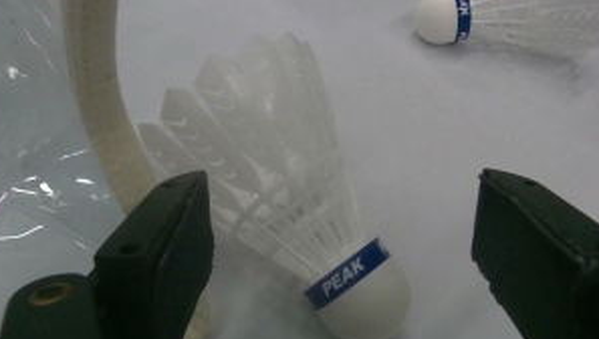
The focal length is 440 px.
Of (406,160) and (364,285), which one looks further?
(406,160)

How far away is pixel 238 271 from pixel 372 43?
0.133 meters

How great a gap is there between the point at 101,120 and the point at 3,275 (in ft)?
0.210

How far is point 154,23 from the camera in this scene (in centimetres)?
21.0

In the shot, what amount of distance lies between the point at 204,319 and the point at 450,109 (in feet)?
0.434

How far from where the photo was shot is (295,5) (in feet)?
0.755

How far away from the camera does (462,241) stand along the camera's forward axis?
5.86 inches

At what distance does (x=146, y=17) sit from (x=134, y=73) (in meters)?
0.042

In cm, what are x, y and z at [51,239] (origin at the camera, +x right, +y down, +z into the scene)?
(-7.8, 2.2, 13.7)

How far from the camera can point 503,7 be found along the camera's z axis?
194 millimetres

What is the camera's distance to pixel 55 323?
58 millimetres

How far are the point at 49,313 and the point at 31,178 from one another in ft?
0.353

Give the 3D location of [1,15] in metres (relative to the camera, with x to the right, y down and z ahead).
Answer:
(-0.140, -0.072, 0.204)

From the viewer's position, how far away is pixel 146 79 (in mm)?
185

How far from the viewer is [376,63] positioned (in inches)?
8.04

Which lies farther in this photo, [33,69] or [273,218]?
[33,69]

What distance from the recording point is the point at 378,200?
15.6cm

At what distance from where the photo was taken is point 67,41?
8.3 cm

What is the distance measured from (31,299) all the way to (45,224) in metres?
0.087

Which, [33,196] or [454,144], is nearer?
[33,196]

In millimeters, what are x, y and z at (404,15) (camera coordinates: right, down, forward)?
(55, -81, 231)

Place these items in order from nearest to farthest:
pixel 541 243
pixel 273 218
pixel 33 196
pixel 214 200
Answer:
pixel 541 243 < pixel 214 200 < pixel 273 218 < pixel 33 196

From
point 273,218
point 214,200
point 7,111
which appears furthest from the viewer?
point 7,111
